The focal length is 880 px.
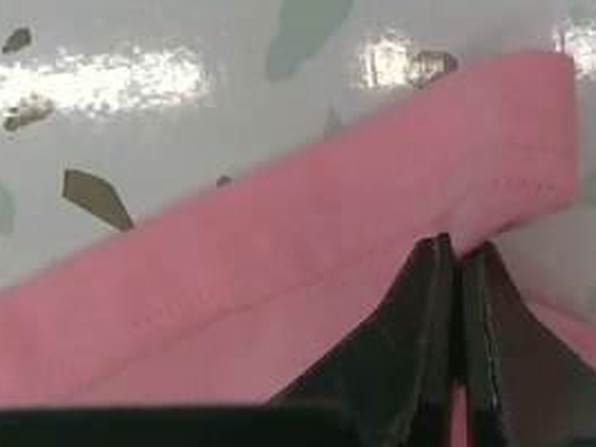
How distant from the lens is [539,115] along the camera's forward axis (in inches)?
6.36

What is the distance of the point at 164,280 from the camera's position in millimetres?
185

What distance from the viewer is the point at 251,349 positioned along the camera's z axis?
18.4 cm

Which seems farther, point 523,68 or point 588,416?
point 523,68

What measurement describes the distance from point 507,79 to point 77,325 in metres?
0.100

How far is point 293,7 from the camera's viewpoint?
0.169 meters

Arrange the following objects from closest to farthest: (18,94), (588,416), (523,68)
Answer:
(588,416) < (523,68) < (18,94)

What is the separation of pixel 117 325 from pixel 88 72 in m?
0.051

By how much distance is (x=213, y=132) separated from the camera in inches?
6.98

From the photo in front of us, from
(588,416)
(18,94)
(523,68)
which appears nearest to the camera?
(588,416)

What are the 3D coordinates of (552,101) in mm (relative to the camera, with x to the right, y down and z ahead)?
(48, -23, 161)

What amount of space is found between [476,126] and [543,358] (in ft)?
0.264

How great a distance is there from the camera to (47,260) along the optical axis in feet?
0.622

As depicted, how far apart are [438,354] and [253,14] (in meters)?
0.095

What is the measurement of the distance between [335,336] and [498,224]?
0.131 feet

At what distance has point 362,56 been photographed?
0.168m

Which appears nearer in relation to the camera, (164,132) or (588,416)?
(588,416)

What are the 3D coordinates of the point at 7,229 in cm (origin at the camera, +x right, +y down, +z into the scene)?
(-5.7, 0.1, 19.0)

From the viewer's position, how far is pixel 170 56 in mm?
176

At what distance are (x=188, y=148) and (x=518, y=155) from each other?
0.065 metres

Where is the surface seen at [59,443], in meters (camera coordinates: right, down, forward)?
(-0.009, 0.008, 0.036)

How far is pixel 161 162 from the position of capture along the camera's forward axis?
0.593 ft

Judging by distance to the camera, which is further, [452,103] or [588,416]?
[452,103]
